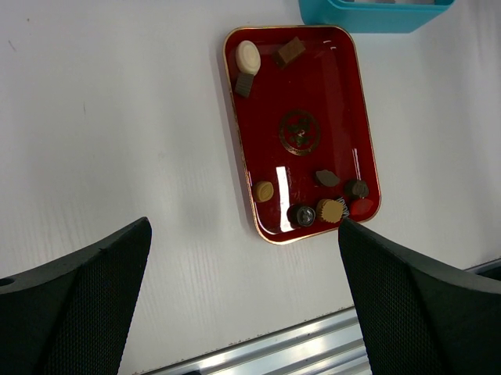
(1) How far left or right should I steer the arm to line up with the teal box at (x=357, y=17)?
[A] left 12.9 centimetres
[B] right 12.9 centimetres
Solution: [B] right 12.9 centimetres
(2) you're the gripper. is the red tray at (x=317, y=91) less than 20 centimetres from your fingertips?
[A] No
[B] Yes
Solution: [A] No
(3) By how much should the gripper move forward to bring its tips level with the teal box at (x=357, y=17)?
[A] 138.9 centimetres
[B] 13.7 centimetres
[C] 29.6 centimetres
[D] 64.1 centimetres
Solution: [C] 29.6 centimetres
